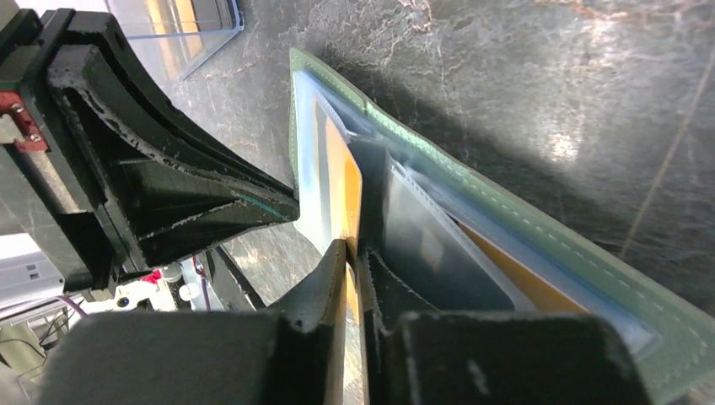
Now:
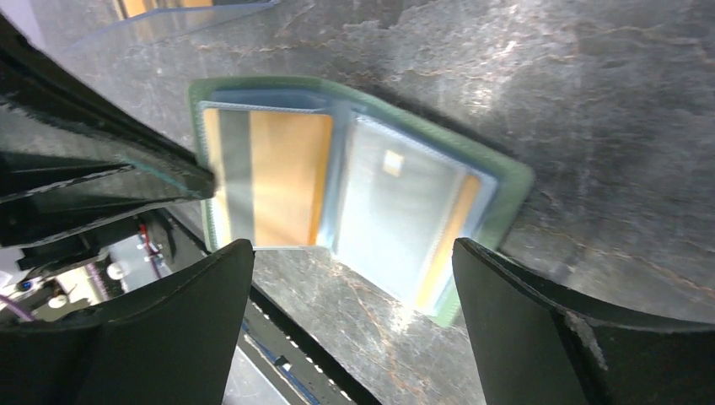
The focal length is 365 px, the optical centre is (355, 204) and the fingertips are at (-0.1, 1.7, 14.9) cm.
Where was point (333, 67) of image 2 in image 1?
[278, 77]
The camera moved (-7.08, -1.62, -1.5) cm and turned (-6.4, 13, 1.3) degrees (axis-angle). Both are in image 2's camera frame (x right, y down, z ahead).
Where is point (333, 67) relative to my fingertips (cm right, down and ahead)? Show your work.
In image 1: (278, 77)
Lens distortion: small
Corrected for the turn = (278, 77) rotated by (6.4, -13, -1.3) degrees = (175, 19)
Shift in x = 175 - 333 = -158 px
Pixels from centre = 175 - 355 = -180 px
Depth = (focal length * move right - pixels from centre * move ahead) / shift = (365 * (-7.08) - (-180) * (-1.5)) / (-158) = (-2584.2 - 270) / (-158) = -2854.2 / (-158) = 18.1 cm
Right of the camera = (x - centre x) * depth / focal length = (333 - 355) * 18.1 / 365 = -1.1 cm
Down from the camera = (y - centre y) * depth / focal length = (67 - 204) * 18.1 / 365 = -6.8 cm
Offset = (right, down, depth) - fingertips = (-1.1, -6.8, 18.1) - (-0.1, 1.7, 14.9) = (-1.0, -8.5, 3.2) cm
If I closed now, would that point be between the fingertips? no
